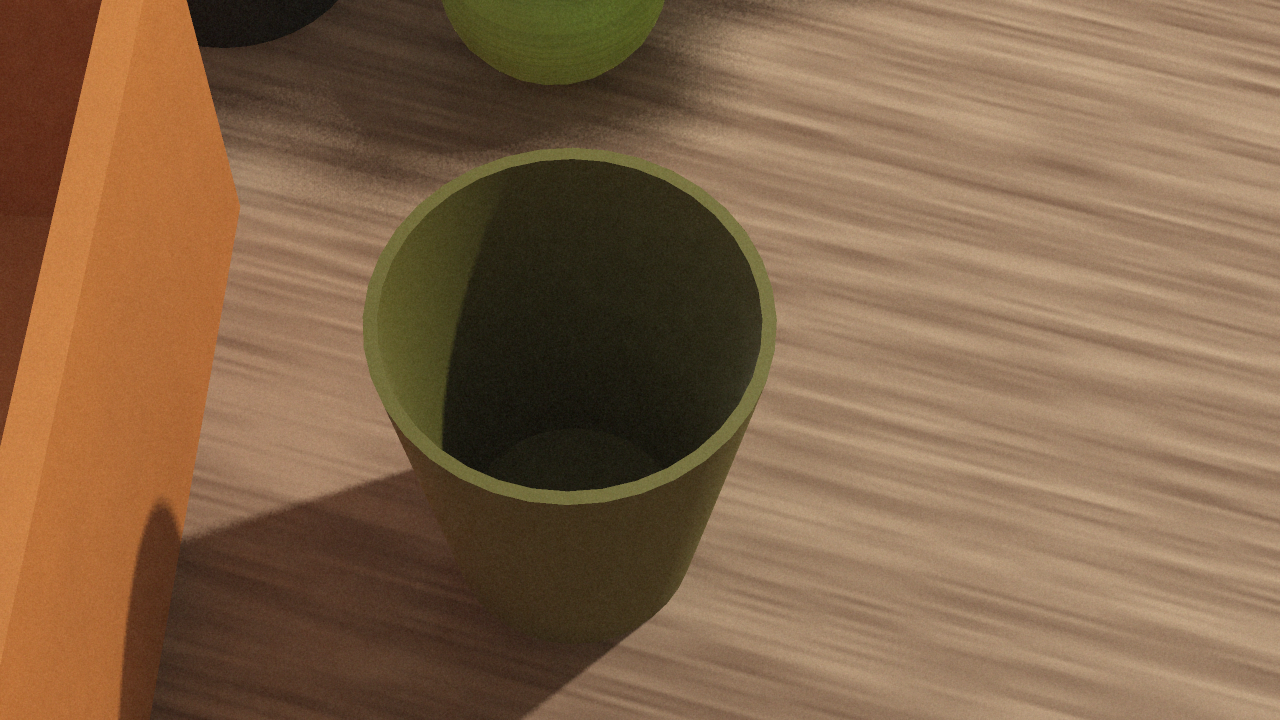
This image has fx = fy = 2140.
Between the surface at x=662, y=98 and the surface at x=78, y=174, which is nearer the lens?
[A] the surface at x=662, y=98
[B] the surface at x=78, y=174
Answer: B
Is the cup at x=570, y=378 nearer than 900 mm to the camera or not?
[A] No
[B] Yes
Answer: B
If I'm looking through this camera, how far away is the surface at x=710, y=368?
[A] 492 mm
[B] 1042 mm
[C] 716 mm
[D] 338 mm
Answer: A
